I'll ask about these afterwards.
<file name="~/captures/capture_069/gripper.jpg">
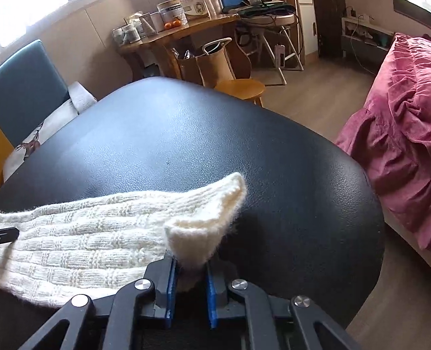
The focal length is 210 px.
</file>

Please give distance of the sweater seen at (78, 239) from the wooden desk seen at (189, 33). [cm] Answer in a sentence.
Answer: From the sweater seen at (78, 239) to the wooden desk seen at (189, 33) it is 90.6 centimetres.
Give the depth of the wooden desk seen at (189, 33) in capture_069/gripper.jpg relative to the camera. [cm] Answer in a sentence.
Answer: Seen from the camera, the wooden desk seen at (189, 33) in capture_069/gripper.jpg lies at a depth of 74.6 centimetres.
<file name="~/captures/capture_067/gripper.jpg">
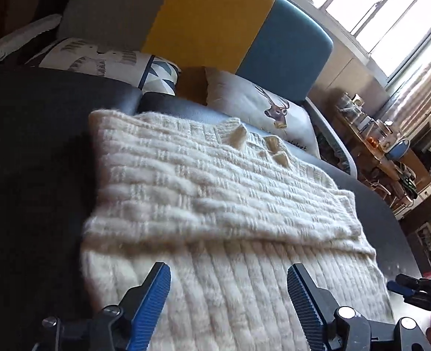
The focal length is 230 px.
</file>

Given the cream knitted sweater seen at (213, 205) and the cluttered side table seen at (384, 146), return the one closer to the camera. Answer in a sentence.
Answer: Of the cream knitted sweater seen at (213, 205) and the cluttered side table seen at (384, 146), the camera is closer to the cream knitted sweater.
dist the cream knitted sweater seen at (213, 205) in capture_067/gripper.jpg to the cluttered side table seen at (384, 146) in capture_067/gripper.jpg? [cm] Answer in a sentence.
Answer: The actual distance between the cream knitted sweater seen at (213, 205) in capture_067/gripper.jpg and the cluttered side table seen at (384, 146) in capture_067/gripper.jpg is close to 161.8 centimetres.
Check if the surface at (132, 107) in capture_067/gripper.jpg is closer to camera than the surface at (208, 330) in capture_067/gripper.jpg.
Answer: No
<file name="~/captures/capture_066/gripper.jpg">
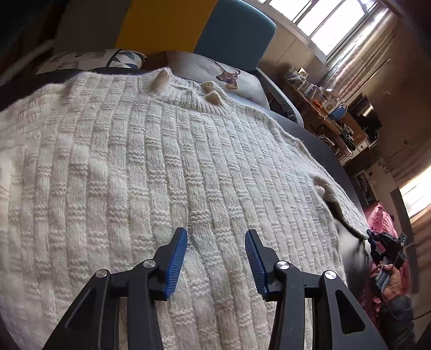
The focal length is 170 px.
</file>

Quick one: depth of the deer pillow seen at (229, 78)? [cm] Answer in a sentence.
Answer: From where the picture was taken, the deer pillow seen at (229, 78) is about 58.5 centimetres away.
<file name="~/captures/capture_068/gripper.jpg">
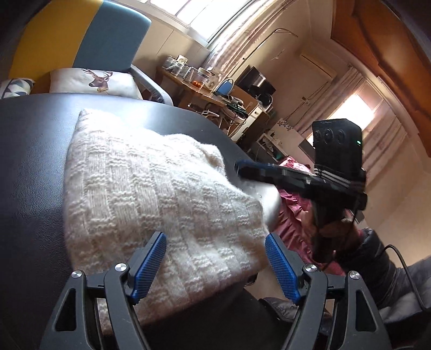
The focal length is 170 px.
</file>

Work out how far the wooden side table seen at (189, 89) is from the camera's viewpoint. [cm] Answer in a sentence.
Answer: The camera sees the wooden side table seen at (189, 89) at a depth of 97.4 centimetres.
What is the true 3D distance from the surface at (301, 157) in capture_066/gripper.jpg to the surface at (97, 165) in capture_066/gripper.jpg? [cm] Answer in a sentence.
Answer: The distance from the surface at (301, 157) in capture_066/gripper.jpg to the surface at (97, 165) in capture_066/gripper.jpg is 34.1 centimetres.
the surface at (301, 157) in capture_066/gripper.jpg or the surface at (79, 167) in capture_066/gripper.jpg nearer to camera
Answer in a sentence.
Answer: Comparing the surface at (301, 157) in capture_066/gripper.jpg with the surface at (79, 167) in capture_066/gripper.jpg, the nearer to the camera is the surface at (79, 167) in capture_066/gripper.jpg.
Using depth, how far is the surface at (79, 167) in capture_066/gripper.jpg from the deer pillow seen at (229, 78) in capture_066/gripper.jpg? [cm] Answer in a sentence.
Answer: Measured in 3D, the distance from the surface at (79, 167) in capture_066/gripper.jpg to the deer pillow seen at (229, 78) in capture_066/gripper.jpg is 68.3 centimetres.
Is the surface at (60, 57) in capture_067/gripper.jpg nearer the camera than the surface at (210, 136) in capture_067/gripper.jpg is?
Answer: No
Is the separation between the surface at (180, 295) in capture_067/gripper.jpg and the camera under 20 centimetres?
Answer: Yes
